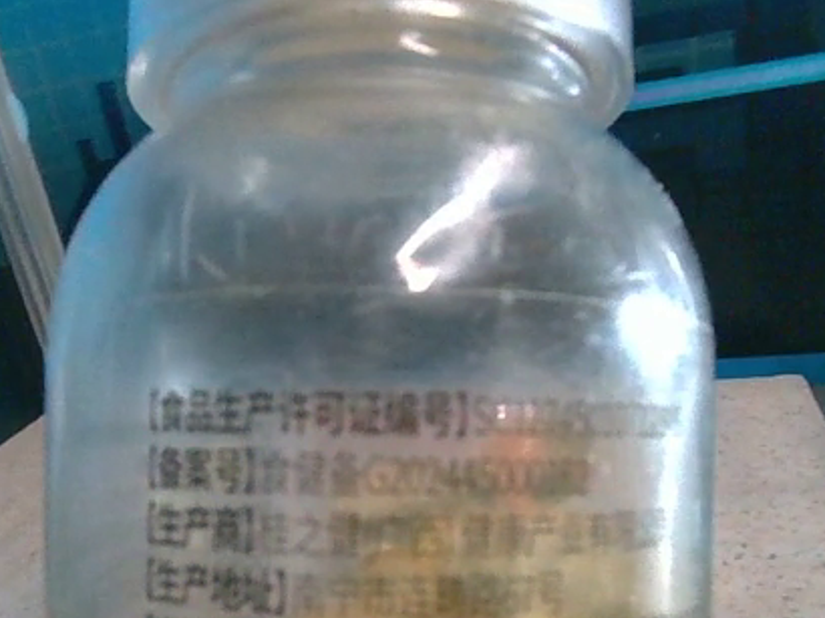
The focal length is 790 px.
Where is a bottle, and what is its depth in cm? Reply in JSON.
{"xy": [379, 365], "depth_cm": 5.2}
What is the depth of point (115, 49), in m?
0.693
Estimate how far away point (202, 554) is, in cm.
5.2
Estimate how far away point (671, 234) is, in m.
0.064
